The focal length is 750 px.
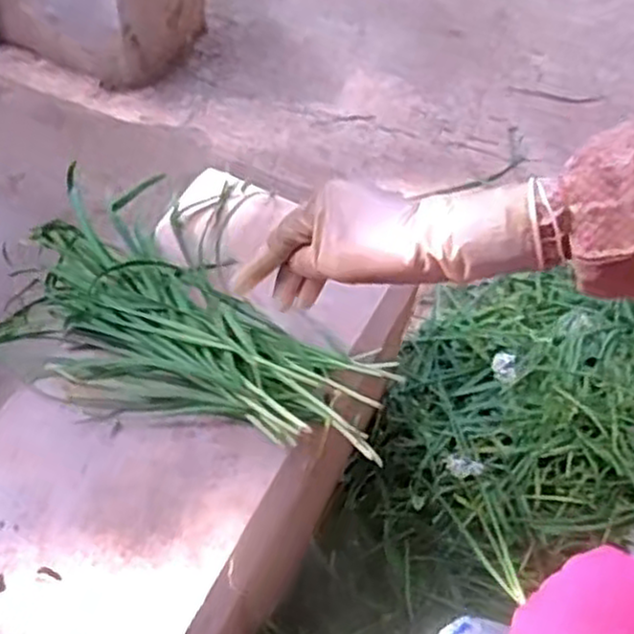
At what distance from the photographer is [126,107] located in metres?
1.347

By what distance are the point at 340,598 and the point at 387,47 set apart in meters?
1.170

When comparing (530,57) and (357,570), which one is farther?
(530,57)

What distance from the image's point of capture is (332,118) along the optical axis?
1.406m

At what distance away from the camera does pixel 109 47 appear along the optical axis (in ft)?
4.409

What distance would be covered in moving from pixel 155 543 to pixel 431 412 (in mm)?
428

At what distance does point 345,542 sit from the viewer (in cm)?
79.6

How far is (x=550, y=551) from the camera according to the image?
0.789 meters

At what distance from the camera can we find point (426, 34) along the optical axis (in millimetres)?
1636

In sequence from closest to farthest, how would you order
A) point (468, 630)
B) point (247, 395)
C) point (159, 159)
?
point (468, 630) < point (247, 395) < point (159, 159)

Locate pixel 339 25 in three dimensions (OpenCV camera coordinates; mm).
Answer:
(38, -582, 1637)

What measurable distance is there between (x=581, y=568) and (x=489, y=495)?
0.328 meters

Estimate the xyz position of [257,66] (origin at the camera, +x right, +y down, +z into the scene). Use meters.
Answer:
(-0.121, -0.468, 1.512)

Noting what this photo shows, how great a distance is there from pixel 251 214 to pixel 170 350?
0.200m

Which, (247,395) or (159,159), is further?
(159,159)

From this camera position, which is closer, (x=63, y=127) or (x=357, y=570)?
(x=357, y=570)

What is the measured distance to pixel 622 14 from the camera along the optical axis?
1.679 metres

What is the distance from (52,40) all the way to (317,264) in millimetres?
1128

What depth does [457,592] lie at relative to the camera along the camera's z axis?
80.7 centimetres

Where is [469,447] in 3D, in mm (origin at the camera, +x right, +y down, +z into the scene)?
(163, 144, 813)

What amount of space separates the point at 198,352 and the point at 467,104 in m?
1.016

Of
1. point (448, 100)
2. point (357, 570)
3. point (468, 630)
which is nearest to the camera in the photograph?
point (468, 630)

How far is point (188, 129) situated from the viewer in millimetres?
1334
